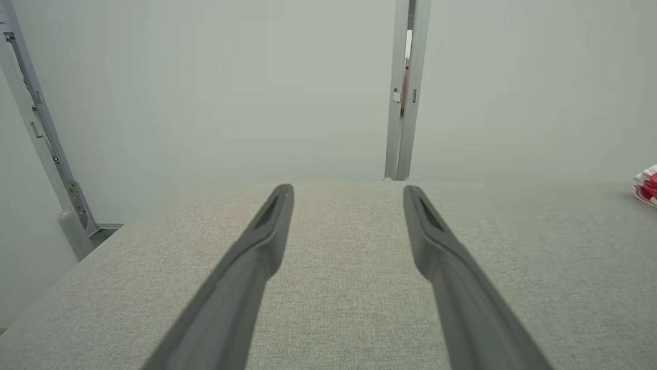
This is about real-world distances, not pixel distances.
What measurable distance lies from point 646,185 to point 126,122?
121.7 cm

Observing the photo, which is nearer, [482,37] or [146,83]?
[482,37]

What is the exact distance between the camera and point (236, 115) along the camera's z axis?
791 mm

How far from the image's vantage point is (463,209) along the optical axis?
0.41 metres

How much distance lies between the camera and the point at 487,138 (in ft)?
2.58

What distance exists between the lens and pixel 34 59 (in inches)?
29.12

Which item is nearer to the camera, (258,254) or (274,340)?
(258,254)

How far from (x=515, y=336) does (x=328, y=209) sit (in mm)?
368

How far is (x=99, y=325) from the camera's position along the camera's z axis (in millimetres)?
266

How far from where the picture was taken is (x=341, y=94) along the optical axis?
0.75m

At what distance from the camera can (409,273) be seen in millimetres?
302

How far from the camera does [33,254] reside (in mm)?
632

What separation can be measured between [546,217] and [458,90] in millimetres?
459

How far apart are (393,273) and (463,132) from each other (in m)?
0.63

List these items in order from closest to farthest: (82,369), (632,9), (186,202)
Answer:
(82,369), (186,202), (632,9)

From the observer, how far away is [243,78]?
2.444 ft

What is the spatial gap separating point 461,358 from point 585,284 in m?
0.33

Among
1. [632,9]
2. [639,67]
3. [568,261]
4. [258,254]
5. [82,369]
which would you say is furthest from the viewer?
[639,67]

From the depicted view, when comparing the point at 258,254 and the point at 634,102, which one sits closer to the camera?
the point at 258,254

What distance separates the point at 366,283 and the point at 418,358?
85mm

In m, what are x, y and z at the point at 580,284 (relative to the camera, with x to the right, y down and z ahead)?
(0.269, 0.107, 0.278)

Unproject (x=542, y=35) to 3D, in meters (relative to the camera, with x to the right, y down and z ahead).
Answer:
(0.549, -0.383, 0.660)

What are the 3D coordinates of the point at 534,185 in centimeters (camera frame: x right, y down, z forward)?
(39.0, 0.1, 50.1)
